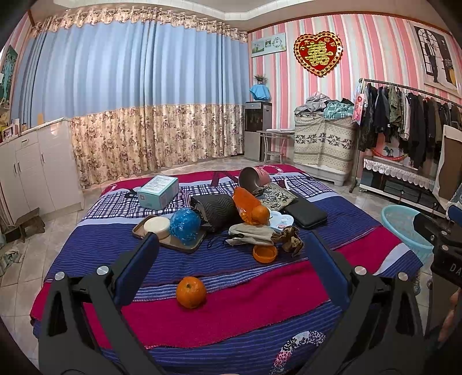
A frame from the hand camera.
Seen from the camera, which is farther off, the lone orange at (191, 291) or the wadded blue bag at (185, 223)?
The wadded blue bag is further.
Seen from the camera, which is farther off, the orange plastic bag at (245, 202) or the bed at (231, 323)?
The orange plastic bag is further.
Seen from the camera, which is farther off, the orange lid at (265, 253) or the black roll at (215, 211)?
The black roll is further.
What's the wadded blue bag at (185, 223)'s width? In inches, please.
Just about 2.2 in.
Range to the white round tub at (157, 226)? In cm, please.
Looks like 32.2 cm.
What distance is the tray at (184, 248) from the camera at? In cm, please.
I'd say 28.6 cm.
